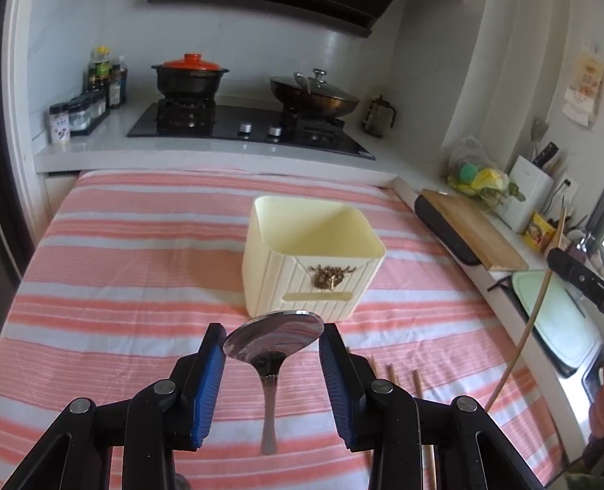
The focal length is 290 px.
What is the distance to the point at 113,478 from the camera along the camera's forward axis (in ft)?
0.535

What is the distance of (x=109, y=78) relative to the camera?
75.7 centimetres

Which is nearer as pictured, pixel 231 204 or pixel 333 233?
pixel 333 233

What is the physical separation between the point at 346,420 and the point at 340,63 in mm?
1360

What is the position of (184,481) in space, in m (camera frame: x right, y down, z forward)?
(-0.106, 0.228, 0.194)

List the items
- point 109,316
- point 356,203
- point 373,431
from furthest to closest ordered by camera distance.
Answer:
1. point 356,203
2. point 109,316
3. point 373,431

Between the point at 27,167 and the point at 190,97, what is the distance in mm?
525

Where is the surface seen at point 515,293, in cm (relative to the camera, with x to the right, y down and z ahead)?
(45.6, 9.5, 48.7)

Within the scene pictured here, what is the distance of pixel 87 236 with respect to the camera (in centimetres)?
39.9

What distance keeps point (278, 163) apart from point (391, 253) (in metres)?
0.357

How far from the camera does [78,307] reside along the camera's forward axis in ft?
0.974

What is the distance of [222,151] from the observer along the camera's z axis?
0.658 meters

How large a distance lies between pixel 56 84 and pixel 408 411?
976mm

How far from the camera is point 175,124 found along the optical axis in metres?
0.751

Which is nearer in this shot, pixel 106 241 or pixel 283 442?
pixel 283 442

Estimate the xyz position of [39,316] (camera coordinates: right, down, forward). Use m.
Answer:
(-0.347, 0.093, 0.261)

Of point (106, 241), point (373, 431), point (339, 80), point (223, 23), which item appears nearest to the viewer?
point (373, 431)

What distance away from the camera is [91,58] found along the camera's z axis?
2.255ft

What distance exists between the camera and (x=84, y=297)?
0.313 metres

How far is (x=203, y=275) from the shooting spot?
1.351 feet

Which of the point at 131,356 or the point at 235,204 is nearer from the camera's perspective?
the point at 131,356

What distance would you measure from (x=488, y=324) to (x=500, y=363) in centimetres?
9.5

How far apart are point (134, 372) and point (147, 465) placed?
29.1 centimetres
